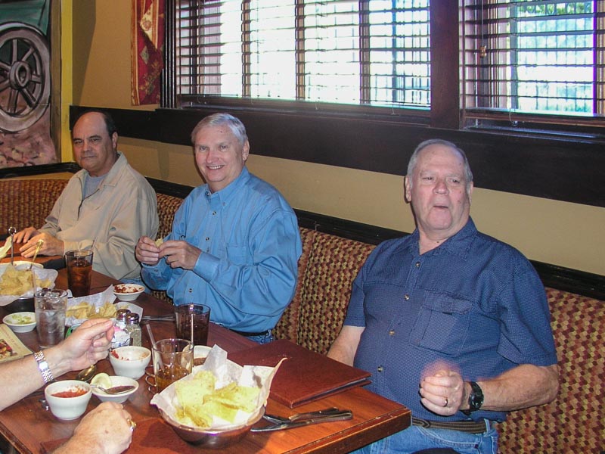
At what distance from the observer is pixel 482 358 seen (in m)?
2.06

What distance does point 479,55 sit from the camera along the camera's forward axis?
101 inches

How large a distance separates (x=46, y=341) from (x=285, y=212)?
1077 millimetres

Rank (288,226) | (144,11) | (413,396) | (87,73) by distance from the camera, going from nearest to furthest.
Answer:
(413,396), (288,226), (144,11), (87,73)

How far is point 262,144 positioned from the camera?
344cm

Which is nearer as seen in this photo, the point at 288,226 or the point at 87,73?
the point at 288,226

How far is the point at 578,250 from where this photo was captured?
2260 mm

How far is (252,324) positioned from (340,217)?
0.68 metres

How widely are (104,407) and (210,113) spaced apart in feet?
8.12

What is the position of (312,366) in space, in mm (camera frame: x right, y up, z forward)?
(27, -371, 1842)

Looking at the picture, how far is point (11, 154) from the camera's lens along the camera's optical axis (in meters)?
4.74

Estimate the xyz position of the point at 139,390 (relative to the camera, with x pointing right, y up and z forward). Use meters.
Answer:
(-0.41, -0.41, 1.75)

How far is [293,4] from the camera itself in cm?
326

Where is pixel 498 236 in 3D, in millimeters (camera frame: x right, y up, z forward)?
(708, -34, 2498)

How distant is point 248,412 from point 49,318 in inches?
33.1

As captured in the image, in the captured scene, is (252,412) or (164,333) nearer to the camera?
(252,412)

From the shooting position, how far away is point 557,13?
7.57 ft

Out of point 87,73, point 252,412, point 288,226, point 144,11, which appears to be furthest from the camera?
point 87,73

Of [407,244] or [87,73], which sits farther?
[87,73]

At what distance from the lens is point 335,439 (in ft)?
4.97

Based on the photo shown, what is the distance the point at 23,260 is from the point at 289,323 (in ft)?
3.89

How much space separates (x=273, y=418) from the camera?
157 cm

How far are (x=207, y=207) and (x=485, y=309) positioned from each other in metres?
1.35
